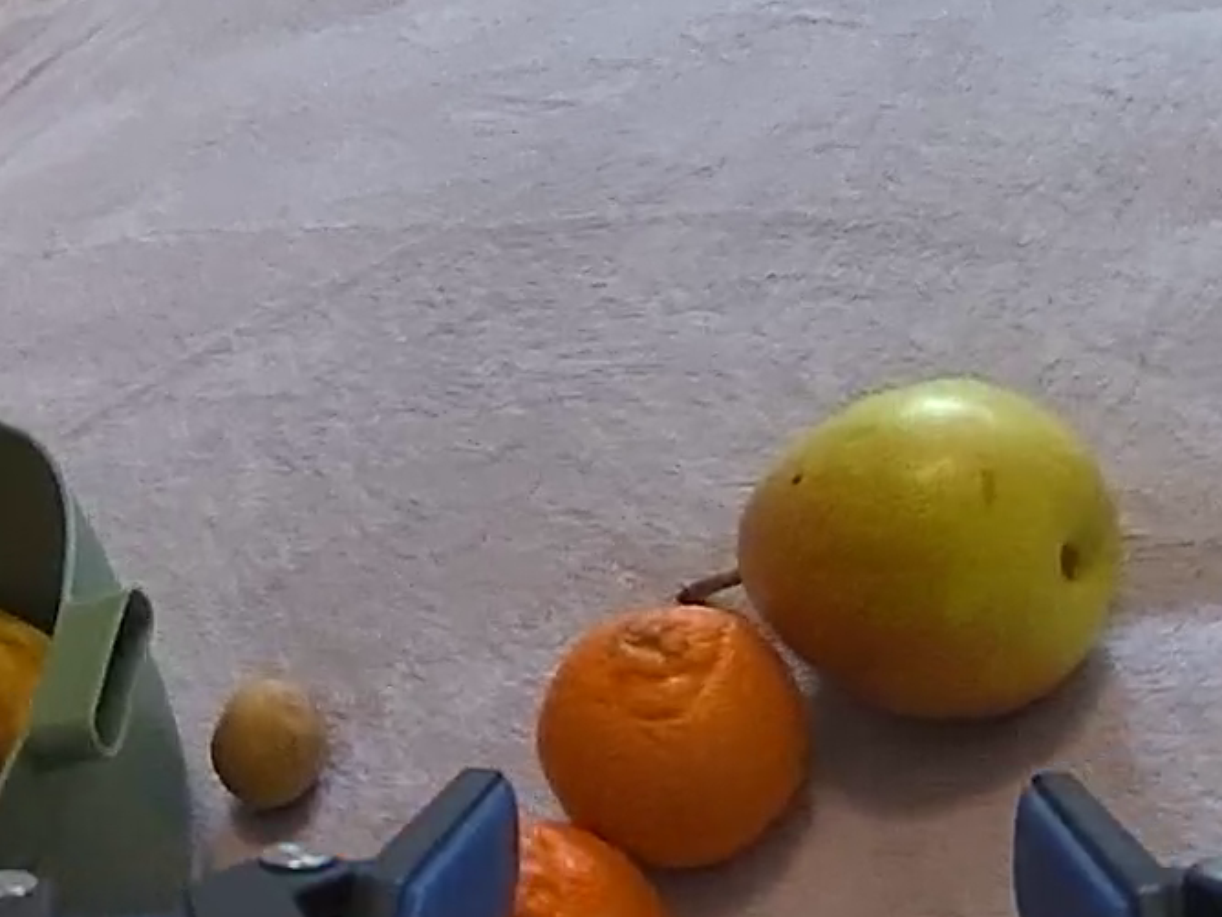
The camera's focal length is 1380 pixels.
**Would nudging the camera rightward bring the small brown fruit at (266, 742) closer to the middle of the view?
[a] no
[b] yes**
[a] no

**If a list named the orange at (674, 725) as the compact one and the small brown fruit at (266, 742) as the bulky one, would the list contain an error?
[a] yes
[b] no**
[a] yes

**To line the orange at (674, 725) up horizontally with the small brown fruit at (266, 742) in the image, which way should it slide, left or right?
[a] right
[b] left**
[b] left

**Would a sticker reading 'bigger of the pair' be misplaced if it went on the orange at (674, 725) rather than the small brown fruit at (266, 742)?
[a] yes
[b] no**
[b] no

